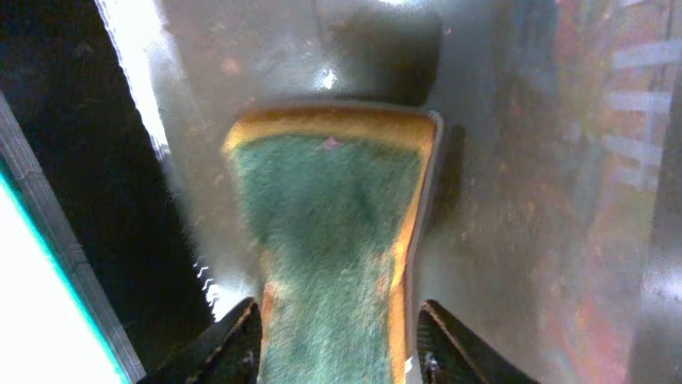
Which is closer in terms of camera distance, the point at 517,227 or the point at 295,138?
the point at 295,138

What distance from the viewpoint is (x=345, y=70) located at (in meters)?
0.10

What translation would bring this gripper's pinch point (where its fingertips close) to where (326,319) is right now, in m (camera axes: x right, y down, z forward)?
(-0.003, 0.002, 0.004)

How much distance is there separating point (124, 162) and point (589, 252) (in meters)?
0.15

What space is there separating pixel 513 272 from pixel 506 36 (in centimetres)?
7.7

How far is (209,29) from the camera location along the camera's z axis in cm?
10.0

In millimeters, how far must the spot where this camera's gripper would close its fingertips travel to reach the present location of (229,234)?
54

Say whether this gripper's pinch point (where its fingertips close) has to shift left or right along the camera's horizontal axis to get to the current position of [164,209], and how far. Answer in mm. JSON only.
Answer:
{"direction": "left", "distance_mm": 59}

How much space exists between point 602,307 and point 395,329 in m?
0.08

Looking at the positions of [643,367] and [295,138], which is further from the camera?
[643,367]

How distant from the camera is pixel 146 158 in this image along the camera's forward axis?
0.11 metres

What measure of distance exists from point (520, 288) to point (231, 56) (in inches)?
4.88

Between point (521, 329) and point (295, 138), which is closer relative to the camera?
point (295, 138)

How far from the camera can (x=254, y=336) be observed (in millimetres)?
89

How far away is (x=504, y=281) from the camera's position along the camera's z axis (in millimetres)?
122

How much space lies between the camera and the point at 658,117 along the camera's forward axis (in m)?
0.10

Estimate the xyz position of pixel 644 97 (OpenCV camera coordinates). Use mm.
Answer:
(85, -26, 95)

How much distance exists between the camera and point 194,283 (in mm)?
130

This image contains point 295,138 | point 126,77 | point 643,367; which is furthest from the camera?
point 643,367

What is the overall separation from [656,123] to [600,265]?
0.158 feet

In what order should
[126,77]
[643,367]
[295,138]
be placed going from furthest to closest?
1. [643,367]
2. [126,77]
3. [295,138]

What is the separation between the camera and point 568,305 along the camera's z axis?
0.403 ft

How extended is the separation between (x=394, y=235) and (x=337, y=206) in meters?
0.02

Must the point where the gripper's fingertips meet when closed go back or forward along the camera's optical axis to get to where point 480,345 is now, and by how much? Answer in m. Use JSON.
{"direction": "back", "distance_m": 0.028}

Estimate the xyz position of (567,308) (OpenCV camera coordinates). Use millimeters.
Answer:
(83, 43, 124)

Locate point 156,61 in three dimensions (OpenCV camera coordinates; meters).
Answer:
(-0.056, -0.040, 0.105)

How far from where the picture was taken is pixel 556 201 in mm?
109
